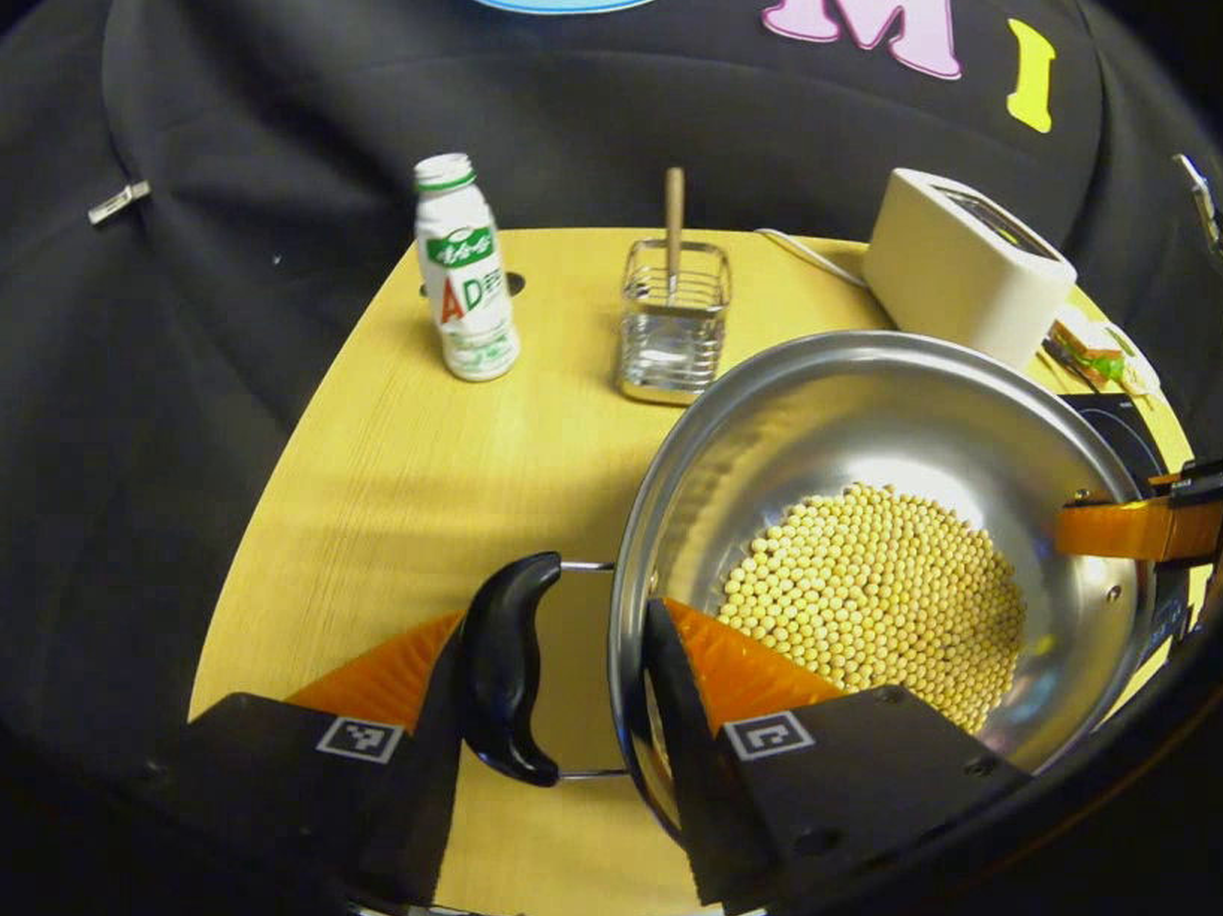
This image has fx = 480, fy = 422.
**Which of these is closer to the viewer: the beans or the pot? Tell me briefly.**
Pretty sure it's the beans.

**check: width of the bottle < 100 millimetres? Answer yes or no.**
Yes

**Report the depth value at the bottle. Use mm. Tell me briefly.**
324 millimetres or so.

